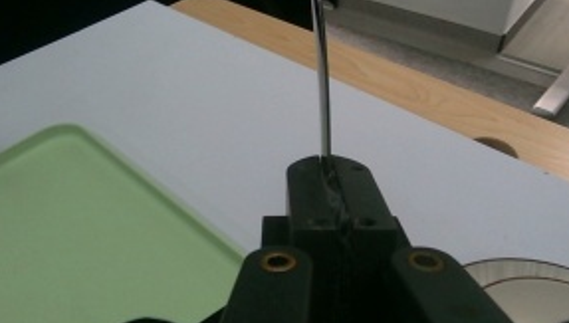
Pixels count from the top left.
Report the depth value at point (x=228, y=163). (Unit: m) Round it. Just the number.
0.40
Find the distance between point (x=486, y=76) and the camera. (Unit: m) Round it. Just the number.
1.56
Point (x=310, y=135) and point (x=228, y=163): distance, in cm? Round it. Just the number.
8
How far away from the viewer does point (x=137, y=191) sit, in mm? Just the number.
383
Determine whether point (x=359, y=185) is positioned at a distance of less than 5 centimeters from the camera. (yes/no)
No.
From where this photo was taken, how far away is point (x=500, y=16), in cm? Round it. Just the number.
155
